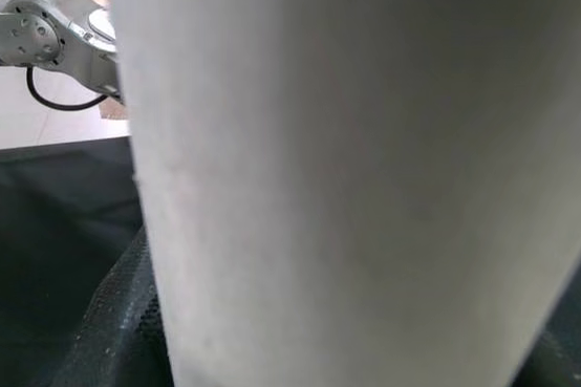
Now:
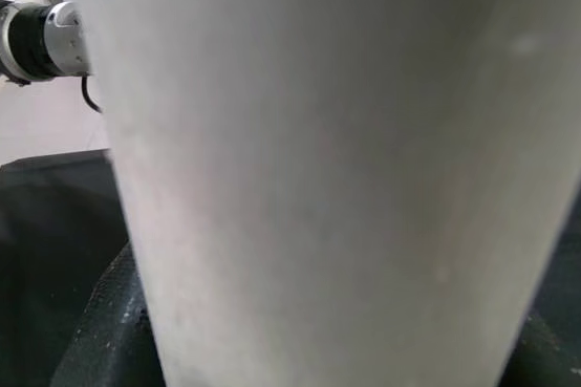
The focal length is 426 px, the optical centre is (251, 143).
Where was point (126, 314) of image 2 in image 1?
on the gripper
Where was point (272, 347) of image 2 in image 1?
out of view
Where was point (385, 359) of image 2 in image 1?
out of view
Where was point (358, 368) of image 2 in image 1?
out of view
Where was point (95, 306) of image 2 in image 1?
on the gripper
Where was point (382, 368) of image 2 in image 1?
out of view
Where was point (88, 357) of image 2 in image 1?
on the gripper
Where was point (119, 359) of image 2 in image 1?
on the gripper
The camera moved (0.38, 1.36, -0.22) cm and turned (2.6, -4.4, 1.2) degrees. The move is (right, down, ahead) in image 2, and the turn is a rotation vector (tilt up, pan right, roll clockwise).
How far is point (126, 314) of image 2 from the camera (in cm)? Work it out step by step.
Match in image 1: it moves with the camera, so can't triangulate
Depth ≈ 6.6 cm
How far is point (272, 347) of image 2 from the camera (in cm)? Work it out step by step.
Match in image 1: out of view, so can't triangulate
Depth ≈ 6.1 cm
